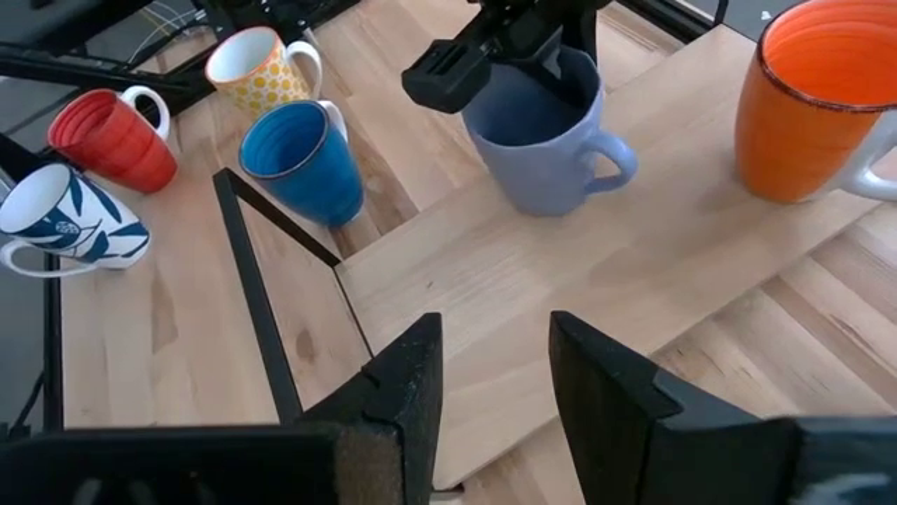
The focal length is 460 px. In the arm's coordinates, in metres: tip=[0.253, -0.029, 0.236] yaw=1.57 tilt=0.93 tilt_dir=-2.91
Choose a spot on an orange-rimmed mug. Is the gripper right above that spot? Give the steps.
Orange-rimmed mug: at (817, 107)
Spot straight below the gripper: (574, 456)
Error right in the picture ≈ 0.146 m
Error up in the picture ≈ 0.138 m
Picture right, in the arm's axes = (cos(yaw), sin(yaw)) = (cos(1.57), sin(1.57)) = (0.001, 1.000)
Picture up, in the arm's axes = (-sin(yaw), cos(yaw)) = (-1.000, 0.001)
Move = error right × picture right + error up × picture up = 0.146 × (0.001, 1.000) + 0.138 × (-1.000, 0.001) = (-0.138, 0.146) m
Target = tip + move = (0.253, -0.029) + (-0.138, 0.146) = (0.115, 0.117) m
Distance to move = √((-0.138)² + 0.146²) = 0.201 m
Lined up (within 0.02 m)? 0.201 ≥ 0.02, so no
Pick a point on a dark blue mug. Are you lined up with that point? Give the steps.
Dark blue mug: at (316, 163)
Spot straight below the gripper: (574, 456)
Error right in the picture ≈ -0.176 m
Error up in the picture ≈ 0.218 m
Picture right, in the arm's axes = (cos(yaw), sin(yaw)) = (cos(1.57), sin(1.57)) = (0.001, 1.000)
Picture up, in the arm's axes = (-sin(yaw), cos(yaw)) = (-1.000, 0.001)
Move = error right × picture right + error up × picture up = -0.176 × (0.001, 1.000) + 0.218 × (-1.000, 0.001) = (-0.218, -0.176) m
Target = tip + move = (0.253, -0.029) + (-0.218, -0.176) = (0.035, -0.205) m
Distance to move = √((-0.218)² + (-0.176)²) = 0.280 m
Lined up (within 0.02 m)? 0.280 ≥ 0.02, so no
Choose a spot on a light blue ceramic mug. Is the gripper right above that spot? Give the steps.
Light blue ceramic mug: at (515, 117)
Spot straight below the gripper: (574, 456)
Error right in the picture ≈ -0.006 m
Error up in the picture ≈ 0.202 m
Picture right, in the arm's axes = (cos(yaw), sin(yaw)) = (cos(1.57), sin(1.57)) = (0.001, 1.000)
Picture up, in the arm's axes = (-sin(yaw), cos(yaw)) = (-1.000, 0.001)
Move = error right × picture right + error up × picture up = -0.006 × (0.001, 1.000) + 0.202 × (-1.000, 0.001) = (-0.202, -0.006) m
Target = tip + move = (0.253, -0.029) + (-0.202, -0.006) = (0.051, -0.035) m
Distance to move = √((-0.202)² + (-0.006)²) = 0.202 m
Lined up (within 0.02 m)? 0.202 ≥ 0.02, so no
